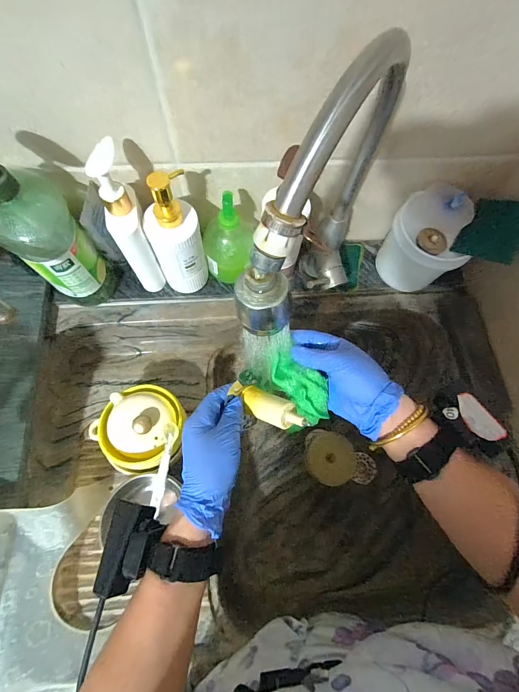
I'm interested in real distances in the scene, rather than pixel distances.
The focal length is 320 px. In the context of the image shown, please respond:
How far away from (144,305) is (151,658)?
47.3 cm

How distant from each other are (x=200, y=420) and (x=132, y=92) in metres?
0.359

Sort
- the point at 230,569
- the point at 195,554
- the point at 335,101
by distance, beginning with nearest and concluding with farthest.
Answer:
the point at 335,101, the point at 195,554, the point at 230,569

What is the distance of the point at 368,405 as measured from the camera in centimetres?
31.0

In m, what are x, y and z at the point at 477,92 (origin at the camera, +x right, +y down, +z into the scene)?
(0.252, -0.293, 0.373)

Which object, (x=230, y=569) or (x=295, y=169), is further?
(x=230, y=569)

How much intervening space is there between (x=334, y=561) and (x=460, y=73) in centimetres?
75.0

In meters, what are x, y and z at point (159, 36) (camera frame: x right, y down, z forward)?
(-0.094, -0.292, 0.305)

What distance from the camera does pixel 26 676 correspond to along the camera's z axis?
0.390m

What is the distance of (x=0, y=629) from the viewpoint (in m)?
0.397

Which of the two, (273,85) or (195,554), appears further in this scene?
(273,85)

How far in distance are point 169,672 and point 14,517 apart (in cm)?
31.7

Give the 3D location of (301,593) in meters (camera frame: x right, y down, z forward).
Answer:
(0.074, 0.435, 0.567)

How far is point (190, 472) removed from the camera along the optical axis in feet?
0.986

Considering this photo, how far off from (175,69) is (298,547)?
740 millimetres

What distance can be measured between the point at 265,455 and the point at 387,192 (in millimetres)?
543

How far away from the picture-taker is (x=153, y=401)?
53.2cm

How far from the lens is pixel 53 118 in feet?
1.212

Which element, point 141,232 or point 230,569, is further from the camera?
point 230,569

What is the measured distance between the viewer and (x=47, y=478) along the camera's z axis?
0.512 meters

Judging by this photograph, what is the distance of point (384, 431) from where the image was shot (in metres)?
0.308

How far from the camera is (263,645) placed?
0.337 metres

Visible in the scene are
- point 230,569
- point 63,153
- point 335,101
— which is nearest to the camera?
point 335,101
